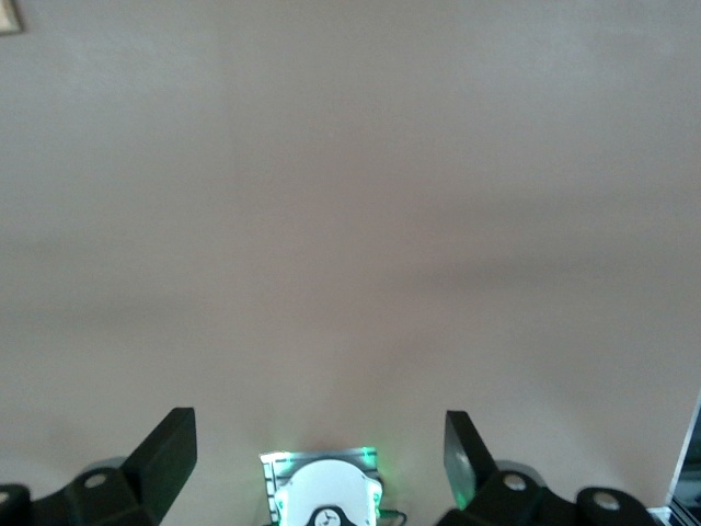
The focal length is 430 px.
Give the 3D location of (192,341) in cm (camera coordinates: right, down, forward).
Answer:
(-24.5, 11.7, 64.4)

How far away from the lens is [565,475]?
793mm

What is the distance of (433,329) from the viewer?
0.66m

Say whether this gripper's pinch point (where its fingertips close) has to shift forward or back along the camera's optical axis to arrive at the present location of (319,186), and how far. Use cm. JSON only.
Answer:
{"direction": "forward", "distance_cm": 41.1}

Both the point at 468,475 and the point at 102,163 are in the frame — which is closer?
the point at 468,475

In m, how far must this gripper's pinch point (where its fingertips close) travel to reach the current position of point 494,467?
0.07

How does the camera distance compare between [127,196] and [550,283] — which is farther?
[550,283]

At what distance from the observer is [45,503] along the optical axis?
4.08 inches

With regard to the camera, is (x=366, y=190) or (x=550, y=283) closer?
(x=366, y=190)

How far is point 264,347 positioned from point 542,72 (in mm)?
548

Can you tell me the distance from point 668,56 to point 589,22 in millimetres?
120

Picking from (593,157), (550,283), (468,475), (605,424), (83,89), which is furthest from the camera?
(605,424)

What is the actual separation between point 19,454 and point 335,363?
546 millimetres

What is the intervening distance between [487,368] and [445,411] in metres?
0.10

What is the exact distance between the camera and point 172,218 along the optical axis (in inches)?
22.71

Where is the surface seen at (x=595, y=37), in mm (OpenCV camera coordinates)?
(307, -288, 533)

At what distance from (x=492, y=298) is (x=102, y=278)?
575 mm

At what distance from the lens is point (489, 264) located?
2.074 feet

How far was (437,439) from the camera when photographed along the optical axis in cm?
74.3

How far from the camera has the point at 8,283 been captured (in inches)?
23.30

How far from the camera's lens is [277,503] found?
28.86 inches

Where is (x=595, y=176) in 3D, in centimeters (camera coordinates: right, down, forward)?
(34.3, -12.4, 59.6)

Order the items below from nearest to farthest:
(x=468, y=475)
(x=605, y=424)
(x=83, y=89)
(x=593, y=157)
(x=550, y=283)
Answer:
1. (x=468, y=475)
2. (x=83, y=89)
3. (x=593, y=157)
4. (x=550, y=283)
5. (x=605, y=424)

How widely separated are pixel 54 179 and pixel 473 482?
0.63 meters

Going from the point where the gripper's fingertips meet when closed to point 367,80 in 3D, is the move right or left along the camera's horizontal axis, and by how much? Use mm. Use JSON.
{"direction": "right", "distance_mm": 29}

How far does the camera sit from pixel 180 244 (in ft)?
1.94

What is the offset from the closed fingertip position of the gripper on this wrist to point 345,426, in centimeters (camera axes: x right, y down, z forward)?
(-0.2, 21.6, 55.5)
